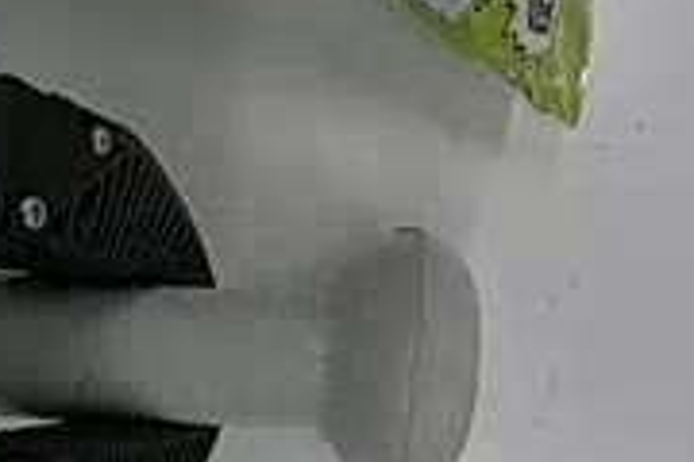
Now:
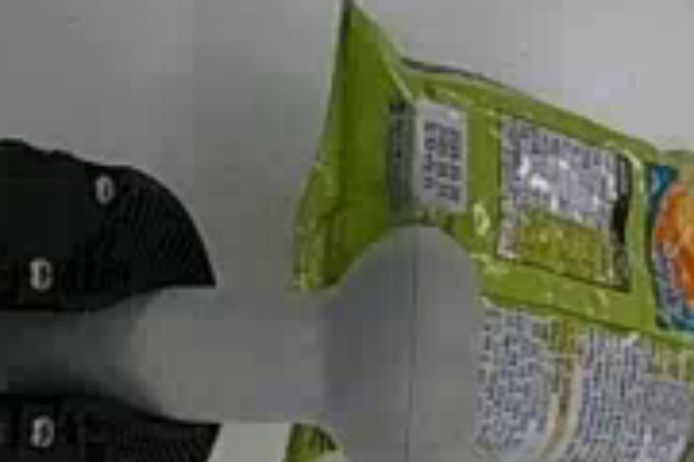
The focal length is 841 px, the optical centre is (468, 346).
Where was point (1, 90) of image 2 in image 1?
out of view
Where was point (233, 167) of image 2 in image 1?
out of view
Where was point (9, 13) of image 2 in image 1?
out of view
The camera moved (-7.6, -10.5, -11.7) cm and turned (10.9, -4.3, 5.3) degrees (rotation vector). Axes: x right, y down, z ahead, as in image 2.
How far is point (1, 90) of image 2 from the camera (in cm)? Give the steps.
Same point in image 1: out of view, so can't triangulate
Depth by eye ≈ 27.3 cm
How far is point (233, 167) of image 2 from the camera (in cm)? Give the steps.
Same point in image 1: out of view, so can't triangulate
Depth by eye ≈ 31.1 cm
